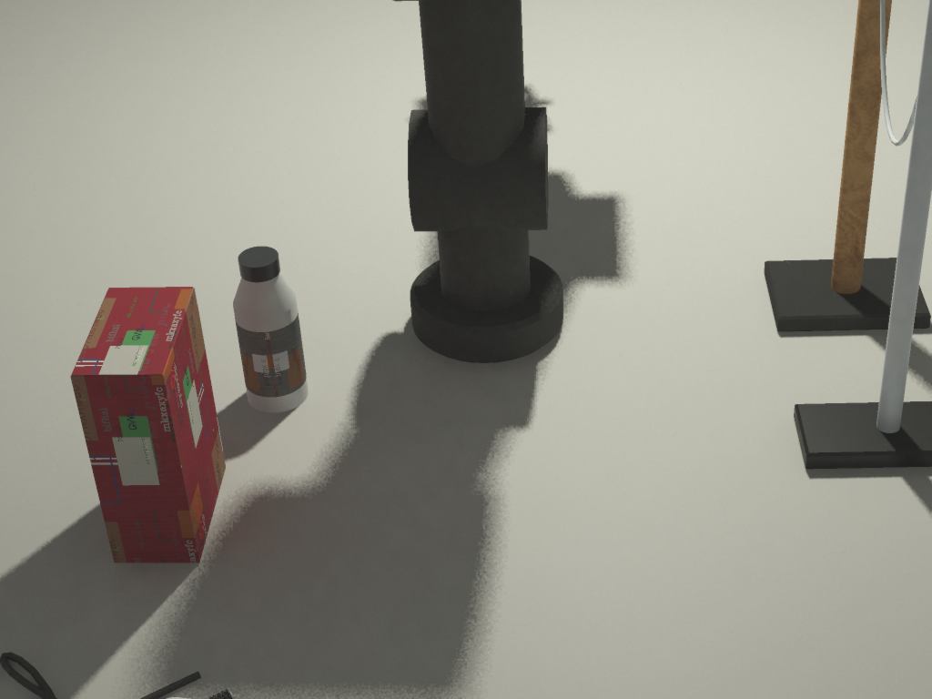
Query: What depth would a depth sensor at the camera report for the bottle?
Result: About 119.7cm.
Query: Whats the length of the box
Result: About 19.0cm.
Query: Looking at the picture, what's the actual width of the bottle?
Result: About 4.6cm.
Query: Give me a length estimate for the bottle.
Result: About 13.2cm.
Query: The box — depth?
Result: About 103.4cm.
